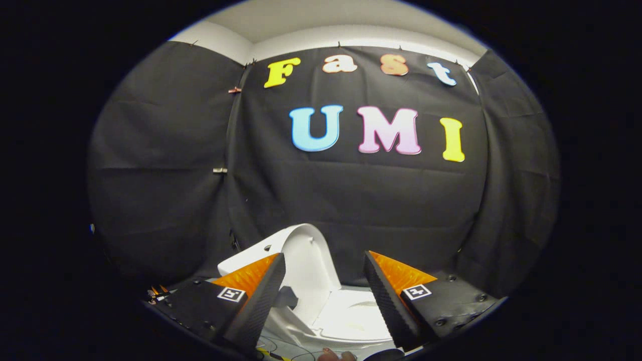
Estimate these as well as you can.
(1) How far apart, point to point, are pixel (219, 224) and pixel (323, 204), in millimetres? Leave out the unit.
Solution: 820
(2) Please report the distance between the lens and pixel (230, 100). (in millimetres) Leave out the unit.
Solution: 1108
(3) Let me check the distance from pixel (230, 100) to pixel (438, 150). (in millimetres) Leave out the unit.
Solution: 1692
